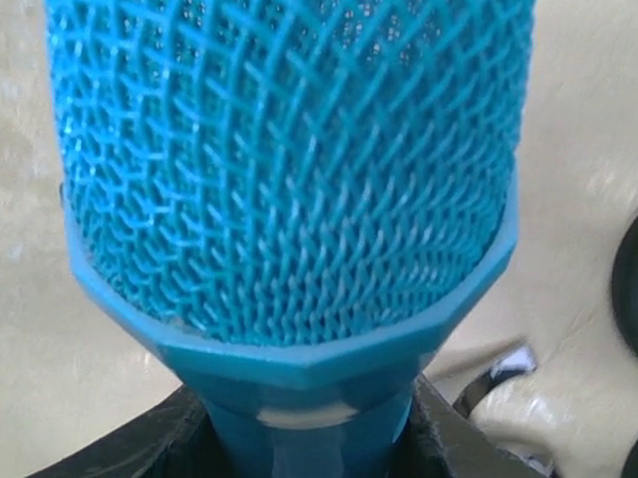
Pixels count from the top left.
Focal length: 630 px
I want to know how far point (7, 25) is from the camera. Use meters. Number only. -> 0.286
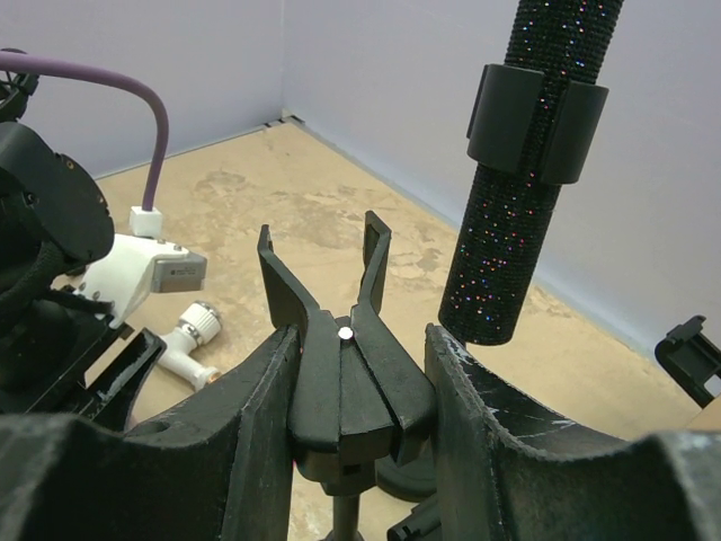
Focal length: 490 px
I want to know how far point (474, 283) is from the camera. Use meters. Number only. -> 0.226
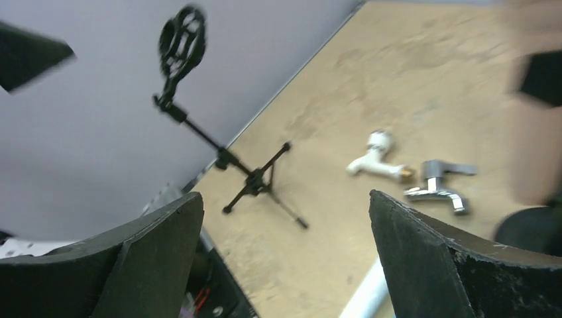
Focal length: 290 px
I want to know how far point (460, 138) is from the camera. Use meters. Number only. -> 0.442
